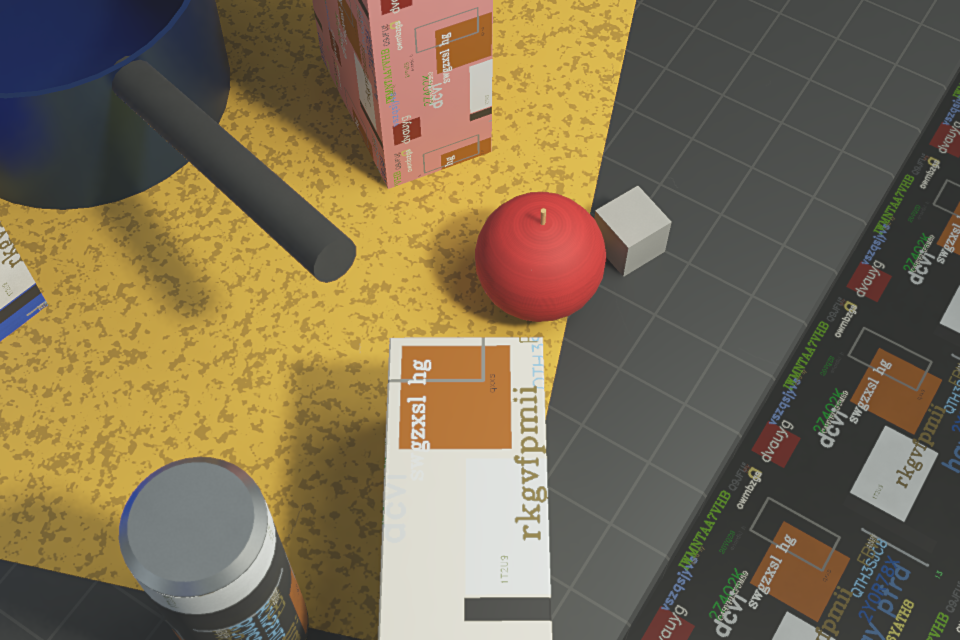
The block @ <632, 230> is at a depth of 64.6 centimeters.
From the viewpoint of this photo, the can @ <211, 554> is 44.9 centimeters away.
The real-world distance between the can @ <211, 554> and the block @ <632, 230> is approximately 29.0 centimeters.
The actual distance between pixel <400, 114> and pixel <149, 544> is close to 27.5 centimeters.
